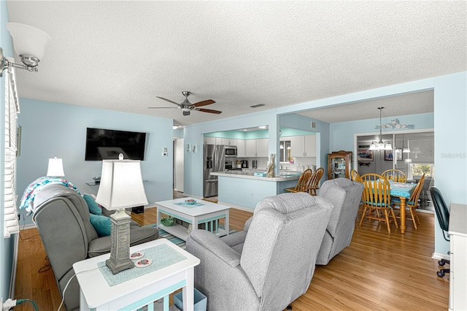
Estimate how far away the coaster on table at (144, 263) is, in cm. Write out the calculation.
Edge pixels: (134, 264), (152, 261)
True span ≈ 12.0 cm
Apparent span = √((152 - 134)² + (264 - 261)²) = 18 px
Focal length ≈ 230 px
Distance = focal length · true span / apparent span = 230 · 12.0 / 18 = 153.3 cm
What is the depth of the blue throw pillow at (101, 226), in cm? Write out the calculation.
Edge pixels: (100, 215), (100, 236)
True span ≈ 21.0 cm
Apparent span = 236 - 215 = 21 px
Distance = focal length · true span / apparent span = 230 · 21.0 / 21 = 230.0 cm
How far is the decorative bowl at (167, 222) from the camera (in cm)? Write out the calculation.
Edge pixels: (160, 222), (174, 220)
True span ≈ 25.4 cm
Apparent span = √((174 - 160)² + (222 - 220)²) = 14 px
Distance = focal length · true span / apparent span = 230 · 25.4 / 14 = 417.3 cm
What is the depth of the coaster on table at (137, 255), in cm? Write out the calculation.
Edge pixels: (129, 256), (143, 254)
True span ≈ 10.0 cm
Apparent span = √((143 - 129)² + (256 - 254)²) = 14 px
Distance = focal length · true span / apparent span = 230 · 10.0 / 14 = 164.3 cm
